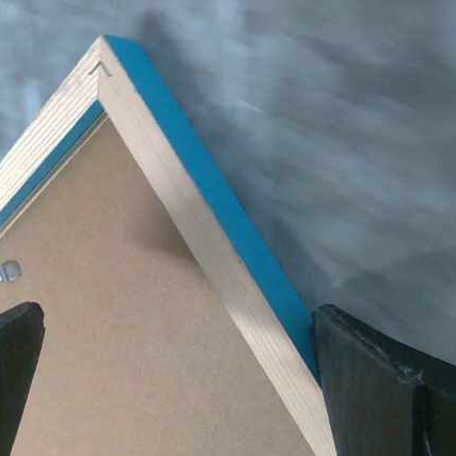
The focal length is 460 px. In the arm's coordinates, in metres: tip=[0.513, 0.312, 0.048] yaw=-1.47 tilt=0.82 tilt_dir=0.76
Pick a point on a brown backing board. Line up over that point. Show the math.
Brown backing board: at (158, 431)
Where the gripper would land: (213, 292)
Offset right in the image ≈ -0.027 m
Offset up in the image ≈ -0.069 m
Image right, in the arm's axes = (cos(yaw), sin(yaw)) = (cos(-1.47), sin(-1.47)) = (0.101, -0.995)
Image up, in the arm's axes = (-sin(yaw), cos(yaw)) = (0.995, 0.101)
Move = offset right × image right + offset up × image up = -0.027 × (0.101, -0.995) + (-0.069) × (0.995, 0.101) = (-0.071, 0.020) m
Target = tip + move = (0.513, 0.312) + (-0.071, 0.020) = (0.442, 0.332) m
Distance to move = √((-0.071)² + 0.020²) = 0.074 m
Lined up already (within 0.02 m)? 0.074 ≥ 0.02, so no
